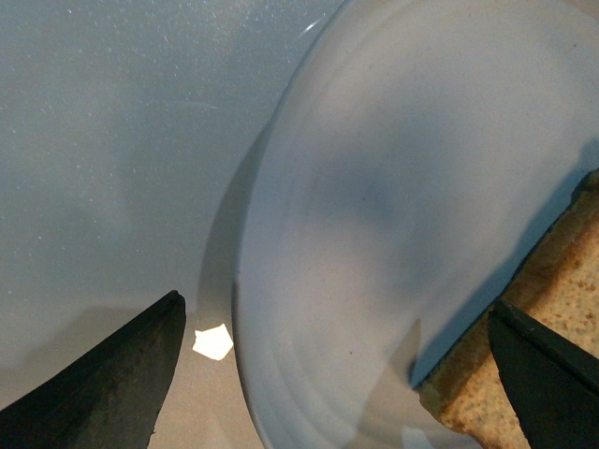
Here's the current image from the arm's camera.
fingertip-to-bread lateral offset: 7.7 centimeters to the right.
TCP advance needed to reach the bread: 2.1 centimeters.
